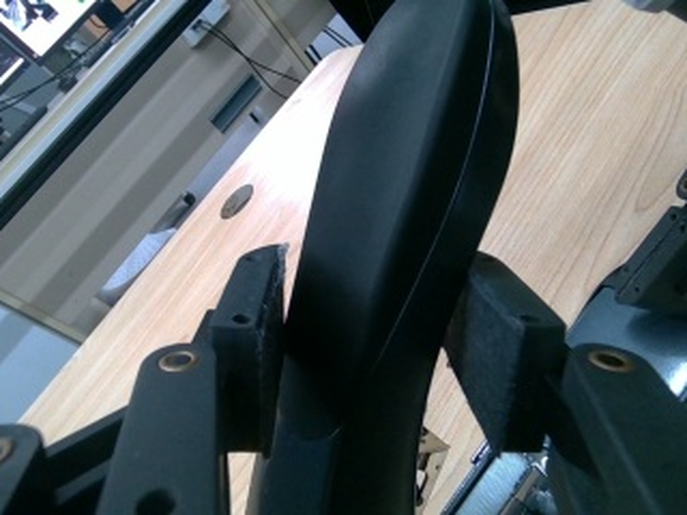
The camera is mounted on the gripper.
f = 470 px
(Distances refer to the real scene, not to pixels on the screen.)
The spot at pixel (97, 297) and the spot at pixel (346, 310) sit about 82 in from each other.
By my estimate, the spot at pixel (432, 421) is 9 in from the camera.
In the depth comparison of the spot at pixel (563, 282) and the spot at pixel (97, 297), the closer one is the spot at pixel (563, 282).
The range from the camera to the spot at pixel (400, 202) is 3 in.
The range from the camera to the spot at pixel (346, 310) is 3 in.
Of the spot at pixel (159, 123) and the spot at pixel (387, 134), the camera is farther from the spot at pixel (159, 123).
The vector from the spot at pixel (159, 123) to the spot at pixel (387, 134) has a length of 60 in.
